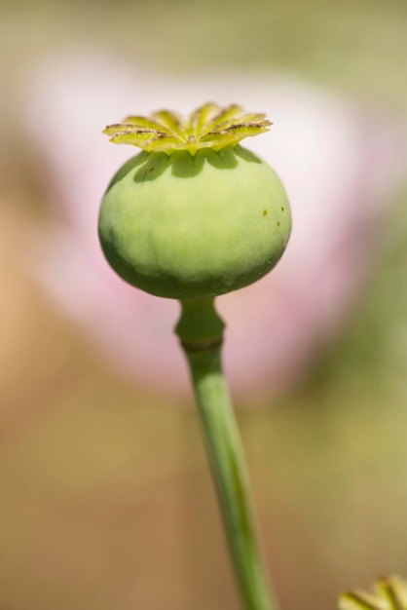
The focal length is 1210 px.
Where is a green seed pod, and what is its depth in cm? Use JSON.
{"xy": [193, 206], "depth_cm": 24.0}
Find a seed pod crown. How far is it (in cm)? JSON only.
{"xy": [189, 130], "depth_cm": 26.4}
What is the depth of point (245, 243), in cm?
24.2
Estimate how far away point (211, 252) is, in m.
0.239
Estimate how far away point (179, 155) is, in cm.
24.8
